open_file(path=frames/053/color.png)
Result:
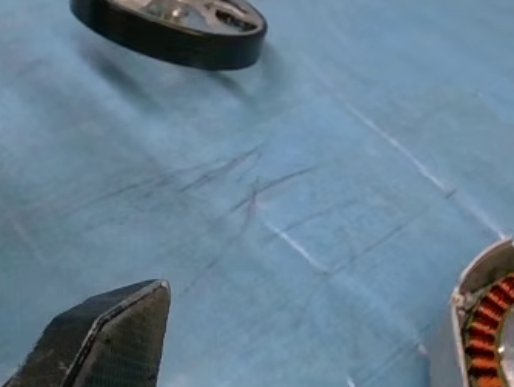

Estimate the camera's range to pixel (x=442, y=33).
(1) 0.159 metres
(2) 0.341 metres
2

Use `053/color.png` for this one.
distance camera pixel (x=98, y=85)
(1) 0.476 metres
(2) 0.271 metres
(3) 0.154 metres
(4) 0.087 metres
2

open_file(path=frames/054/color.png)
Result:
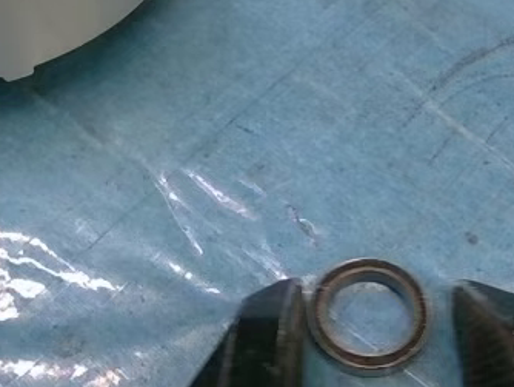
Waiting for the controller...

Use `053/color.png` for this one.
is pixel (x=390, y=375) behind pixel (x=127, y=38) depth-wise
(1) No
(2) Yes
1

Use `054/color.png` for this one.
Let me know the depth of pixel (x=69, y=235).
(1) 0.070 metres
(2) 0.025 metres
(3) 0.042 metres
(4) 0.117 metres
4

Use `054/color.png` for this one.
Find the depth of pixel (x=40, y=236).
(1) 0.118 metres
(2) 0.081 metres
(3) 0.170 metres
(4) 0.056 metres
1

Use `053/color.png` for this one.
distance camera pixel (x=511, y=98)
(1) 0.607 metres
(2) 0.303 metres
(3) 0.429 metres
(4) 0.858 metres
2

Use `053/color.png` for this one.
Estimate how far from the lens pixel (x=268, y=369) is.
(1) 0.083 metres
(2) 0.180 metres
2

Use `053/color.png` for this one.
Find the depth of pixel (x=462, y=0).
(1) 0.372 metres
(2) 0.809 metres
1

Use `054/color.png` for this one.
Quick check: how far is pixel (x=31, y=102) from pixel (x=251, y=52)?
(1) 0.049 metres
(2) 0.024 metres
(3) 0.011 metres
1

